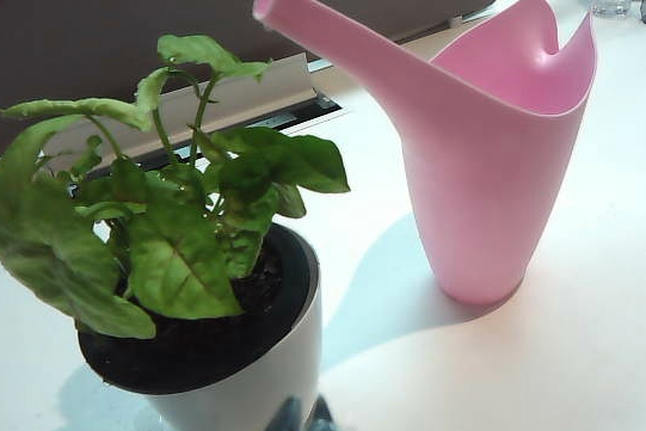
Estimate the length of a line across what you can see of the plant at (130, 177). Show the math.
Real size ≈ 12.2 cm
Edges: (42, 100), (244, 276)
Apparent size = sqrt((244 - 42)^2 + (276 - 100)^2) = 268 px
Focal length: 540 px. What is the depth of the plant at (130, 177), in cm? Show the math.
Depth = focal length * real size / apparent size = 540 * 12.2 / 268 = 24.6 cm
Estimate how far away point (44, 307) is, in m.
0.500
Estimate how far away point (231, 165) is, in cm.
25.9
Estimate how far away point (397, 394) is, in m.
0.398
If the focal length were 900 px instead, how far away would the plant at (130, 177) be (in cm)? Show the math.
Depth = focal length * real size / apparent size = 900 * 12.2 / 268 = 41.0 cm
